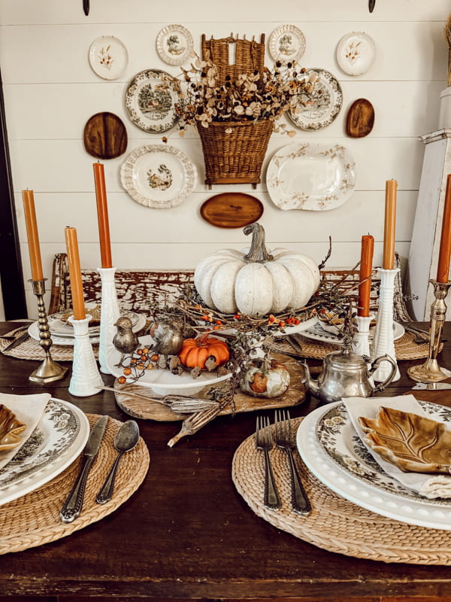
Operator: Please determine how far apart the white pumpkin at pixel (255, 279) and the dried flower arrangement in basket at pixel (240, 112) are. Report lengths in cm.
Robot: approximately 99.0 cm
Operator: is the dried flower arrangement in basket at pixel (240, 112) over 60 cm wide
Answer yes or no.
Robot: no
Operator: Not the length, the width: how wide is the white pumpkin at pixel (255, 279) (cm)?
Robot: approximately 24.4 cm
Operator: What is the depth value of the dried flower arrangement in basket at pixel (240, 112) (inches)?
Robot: approximately 77.1 in
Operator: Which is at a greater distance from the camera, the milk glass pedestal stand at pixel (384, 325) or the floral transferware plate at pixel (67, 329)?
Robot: the floral transferware plate
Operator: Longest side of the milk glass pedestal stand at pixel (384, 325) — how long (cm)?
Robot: approximately 21.9 cm
